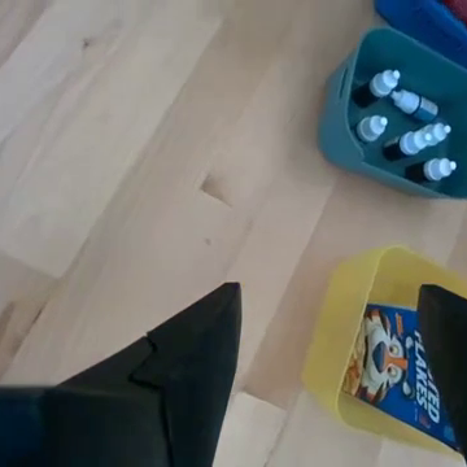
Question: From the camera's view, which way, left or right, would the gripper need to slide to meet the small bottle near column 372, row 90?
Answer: right

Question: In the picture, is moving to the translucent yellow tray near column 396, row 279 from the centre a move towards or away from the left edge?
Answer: away from

